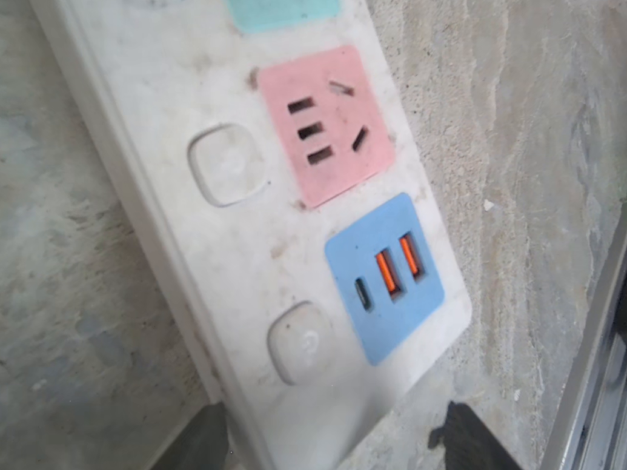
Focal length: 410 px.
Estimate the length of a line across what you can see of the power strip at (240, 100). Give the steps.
True span ~ 7.8 cm
Edge pixels: (104, 162), (377, 39)
Apparent span = sqrt((377 - 104)**2 + (162 - 39)**2) = 299 px
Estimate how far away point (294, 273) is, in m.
0.096
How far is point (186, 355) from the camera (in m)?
0.104
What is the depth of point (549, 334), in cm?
20.1
